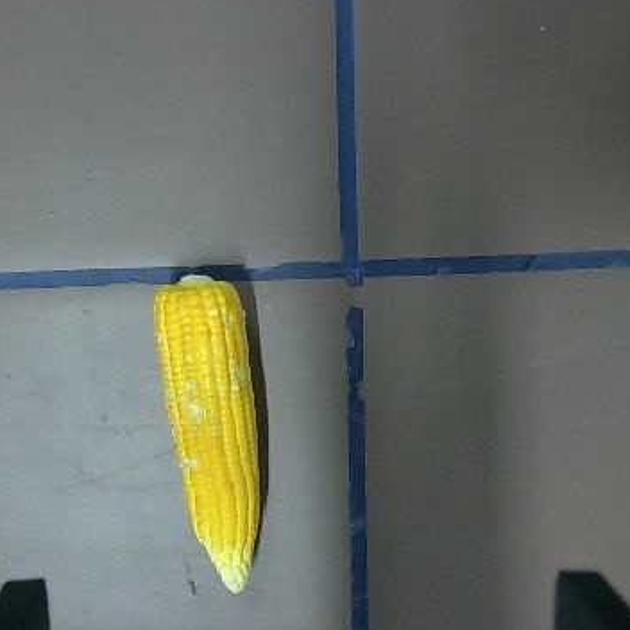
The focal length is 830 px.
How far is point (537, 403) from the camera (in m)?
0.493
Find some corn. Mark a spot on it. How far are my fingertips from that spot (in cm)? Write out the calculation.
Where the fingertips would meet: at (294, 596), depth ≈ 16.0 cm
Corn: at (199, 317), depth ≈ 44.8 cm
Forward = object depth - fingertip depth = 44.8 - 16.0 = 28.8 cm
Right of the fingertips ≈ -2.9 cm
Down from the fingertips ≈ -4.7 cm
Total distance = √(forward² + right² + down²) = √(28.8² + (-2.9)² + (-4.7)²) = 29.3 cm
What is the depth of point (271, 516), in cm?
51.0
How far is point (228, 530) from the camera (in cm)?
46.8
